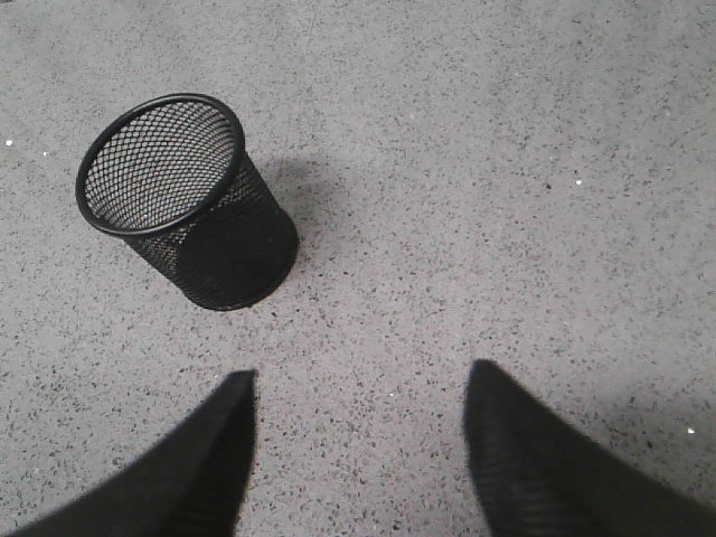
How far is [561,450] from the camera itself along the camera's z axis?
78mm

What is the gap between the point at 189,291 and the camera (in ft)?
1.060

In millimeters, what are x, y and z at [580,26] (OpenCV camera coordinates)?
(155, -164, 394)

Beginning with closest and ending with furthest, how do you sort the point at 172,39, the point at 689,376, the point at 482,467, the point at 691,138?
the point at 482,467 < the point at 689,376 < the point at 691,138 < the point at 172,39

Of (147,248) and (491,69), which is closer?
(147,248)

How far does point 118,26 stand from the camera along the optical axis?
0.524m

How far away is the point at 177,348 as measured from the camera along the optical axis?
1.088ft

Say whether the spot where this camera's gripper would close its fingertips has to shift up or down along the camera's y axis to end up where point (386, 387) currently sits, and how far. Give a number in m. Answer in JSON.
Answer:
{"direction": "down", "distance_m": 0.038}

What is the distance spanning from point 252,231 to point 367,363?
0.096 meters

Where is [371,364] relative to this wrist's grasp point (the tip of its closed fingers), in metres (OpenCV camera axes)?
(0.005, 0.027, 0.183)

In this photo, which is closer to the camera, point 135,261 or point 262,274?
point 262,274

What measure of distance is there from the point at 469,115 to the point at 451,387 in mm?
189

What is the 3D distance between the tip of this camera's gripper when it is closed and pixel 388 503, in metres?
0.171

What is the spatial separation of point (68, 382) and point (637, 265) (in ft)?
1.105

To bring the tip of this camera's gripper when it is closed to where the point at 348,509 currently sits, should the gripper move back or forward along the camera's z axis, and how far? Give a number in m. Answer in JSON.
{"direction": "forward", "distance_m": 0.149}

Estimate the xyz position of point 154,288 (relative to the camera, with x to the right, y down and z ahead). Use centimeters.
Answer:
(-13.5, 2.0, 35.8)

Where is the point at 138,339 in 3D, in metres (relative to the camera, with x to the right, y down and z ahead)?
(-0.139, 0.051, 0.341)

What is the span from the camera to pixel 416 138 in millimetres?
375

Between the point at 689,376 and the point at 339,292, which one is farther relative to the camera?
the point at 339,292

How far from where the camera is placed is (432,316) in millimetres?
307

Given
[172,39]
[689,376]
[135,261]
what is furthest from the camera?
[172,39]

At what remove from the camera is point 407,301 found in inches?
12.40

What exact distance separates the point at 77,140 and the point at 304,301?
263mm

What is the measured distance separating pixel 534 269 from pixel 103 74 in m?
0.410

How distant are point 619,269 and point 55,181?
0.407 metres

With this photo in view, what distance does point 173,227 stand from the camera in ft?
0.832

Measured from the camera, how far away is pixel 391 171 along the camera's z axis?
1.200 ft
